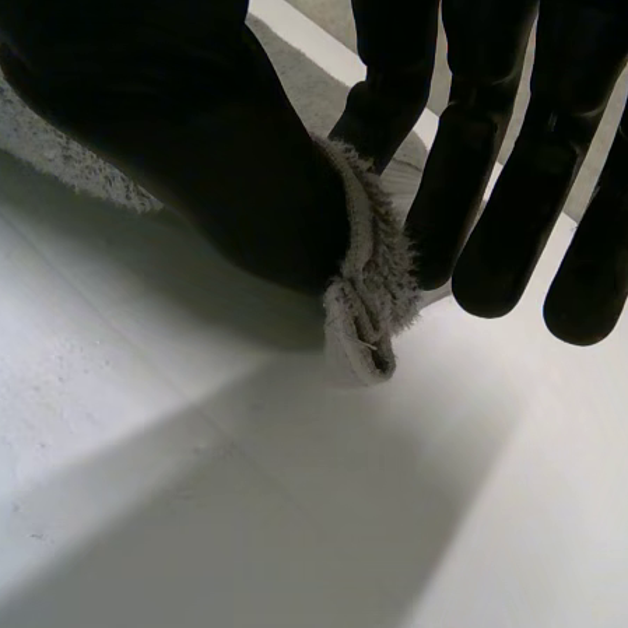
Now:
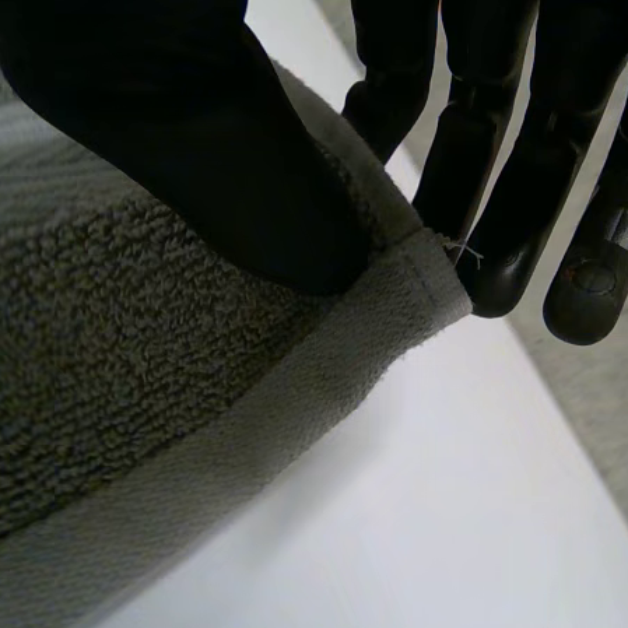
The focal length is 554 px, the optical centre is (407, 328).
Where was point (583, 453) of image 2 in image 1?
out of view
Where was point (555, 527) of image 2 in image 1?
out of view
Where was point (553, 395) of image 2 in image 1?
out of view
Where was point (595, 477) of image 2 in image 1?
out of view
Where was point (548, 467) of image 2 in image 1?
out of view
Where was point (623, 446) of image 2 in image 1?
out of view
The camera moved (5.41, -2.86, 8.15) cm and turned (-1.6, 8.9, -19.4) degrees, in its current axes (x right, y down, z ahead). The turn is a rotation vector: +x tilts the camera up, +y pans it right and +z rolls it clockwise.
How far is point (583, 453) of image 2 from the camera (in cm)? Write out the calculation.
Same point in image 1: out of view, so can't triangulate
Estimated depth ~ 56.0 cm
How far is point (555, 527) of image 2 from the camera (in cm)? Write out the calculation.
Same point in image 1: out of view, so can't triangulate
Estimated depth ~ 41.0 cm
